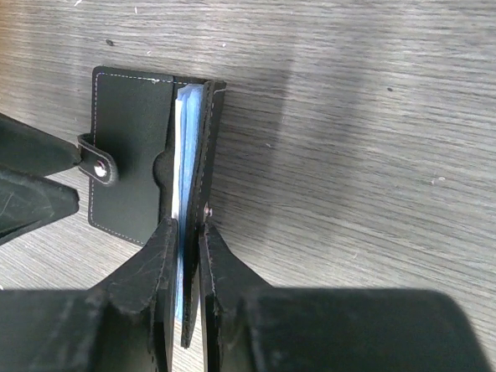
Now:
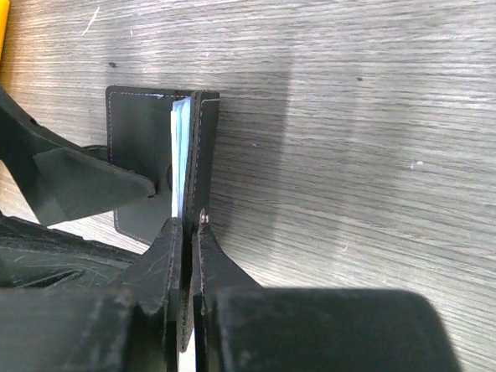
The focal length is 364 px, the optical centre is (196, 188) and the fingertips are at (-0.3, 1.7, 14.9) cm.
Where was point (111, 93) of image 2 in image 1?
[99, 74]
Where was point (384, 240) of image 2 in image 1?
[395, 250]
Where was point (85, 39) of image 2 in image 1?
[77, 11]
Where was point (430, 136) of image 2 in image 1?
[455, 154]
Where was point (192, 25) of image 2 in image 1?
[209, 11]
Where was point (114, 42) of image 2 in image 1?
[114, 18]
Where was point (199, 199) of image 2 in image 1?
[205, 197]
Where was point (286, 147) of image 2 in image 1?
[303, 151]
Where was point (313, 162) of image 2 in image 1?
[331, 168]
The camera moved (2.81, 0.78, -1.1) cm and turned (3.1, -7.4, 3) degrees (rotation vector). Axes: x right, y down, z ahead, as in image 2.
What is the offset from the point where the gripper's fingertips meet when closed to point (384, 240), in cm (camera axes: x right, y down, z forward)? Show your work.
Same point in image 1: (395, 250)
Lens distortion: small
Corrected for the turn = (395, 250) rotated by (-3.1, 7.4, -3) degrees = (468, 264)
Disparity in x = 468 - 384 = 84 px
Pixels from centre = 468 - 196 = 272 px
Depth = (focal length * move right - pixels from centre * move ahead) / disparity = (364 * 2.81 - 272 * (-1.1)) / 84 = (1022.84 - (-299.2)) / 84 = 1322.04 / 84 = 15.7 cm
Right of the camera = (x - centre x) * depth / focal length = (384 - 196) * 15.7 / 364 = 8.1 cm
Down from the camera = (y - centre y) * depth / focal length = (240 - 188) * 15.7 / 364 = 2.2 cm
Offset = (right, down, depth) - fingertips = (8.1, 2.2, 15.7) - (-0.3, 1.7, 14.9) = (8.4, 0.5, 0.8) cm
Would closing now pinch that exact spot? no
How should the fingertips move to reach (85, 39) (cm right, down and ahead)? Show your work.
Same point in image 1: (77, 11)
Lens distortion: small
Corrected for the turn = (77, 11) rotated by (-3.1, 7.4, -3) degrees = (121, 45)
Disparity in x = 121 - 85 = 36 px
Pixels from centre = 121 - 196 = -75 px
Depth = (focal length * move right - pixels from centre * move ahead) / disparity = (364 * 2.81 - (-75) * (-1.1)) / 36 = (1022.84 - 82.5) / 36 = 940.34 / 36 = 26.1 cm
Right of the camera = (x - centre x) * depth / focal length = (85 - 196) * 26.1 / 364 = -8.0 cm
Down from the camera = (y - centre y) * depth / focal length = (39 - 188) * 26.1 / 364 = -10.7 cm
Offset = (right, down, depth) - fingertips = (-8.0, -10.7, 26.1) - (-0.3, 1.7, 14.9) = (-7.7, -12.4, 11.2) cm
Would closing now pinch that exact spot? no
